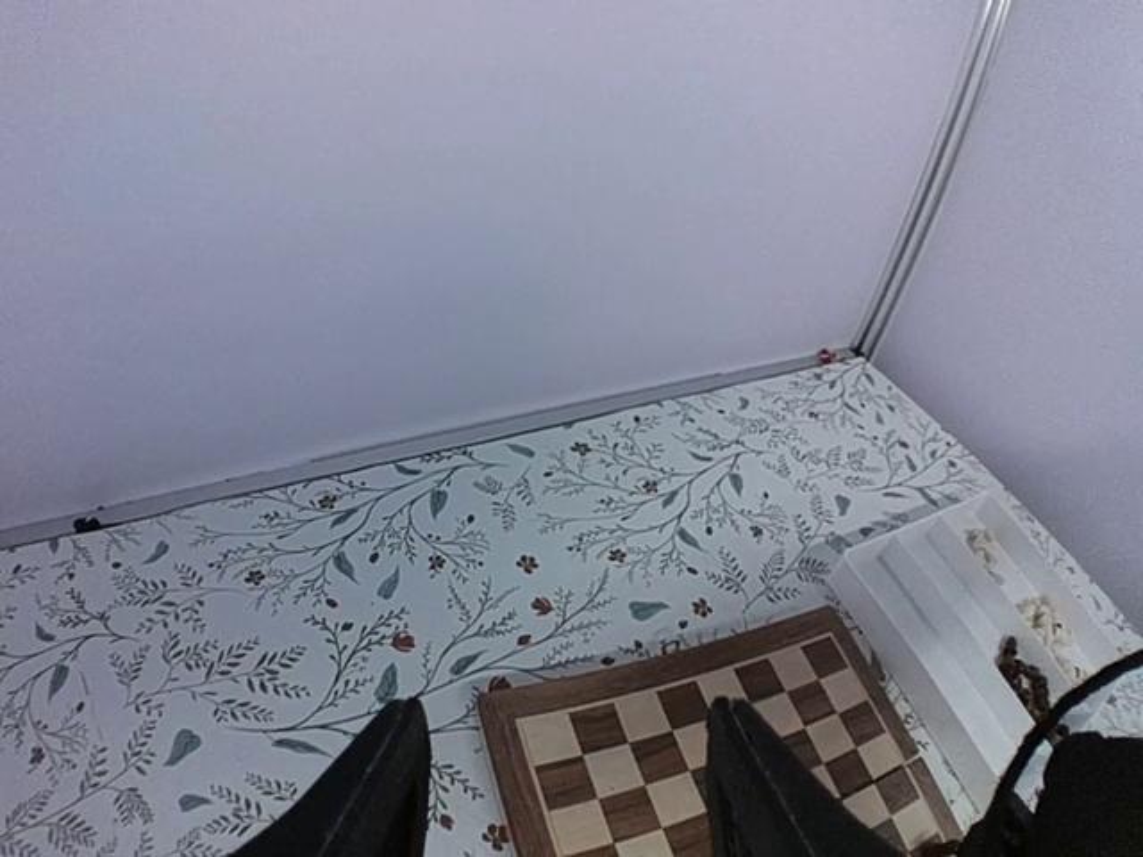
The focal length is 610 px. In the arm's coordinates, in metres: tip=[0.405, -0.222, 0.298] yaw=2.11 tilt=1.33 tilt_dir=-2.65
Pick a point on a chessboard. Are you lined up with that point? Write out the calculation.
Chessboard: at (597, 754)
Going straight down, the gripper lands: below the image
Gap right in the image ≈ 0.061 m
Gap up in the image ≈ 0.089 m
Image right, in the arm's axes = (cos(yaw), sin(yaw)) = (cos(2.11), sin(2.11)) = (-0.513, 0.858)
Image up, in the arm's axes = (-sin(yaw), cos(yaw)) = (-0.858, -0.513)
Move = gap right * image right + gap up * image up = 0.061 * (-0.513, 0.858) + 0.089 * (-0.858, -0.513) = (-0.108, 0.007) m
Goal = tip + move = (0.405, -0.222) + (-0.108, 0.007) = (0.297, -0.215) m
Distance to move = sqrt((-0.108)^2 + 0.007^2) = 0.108 m
Lined up (within 0.02 m)? 0.108 >= 0.02, so no
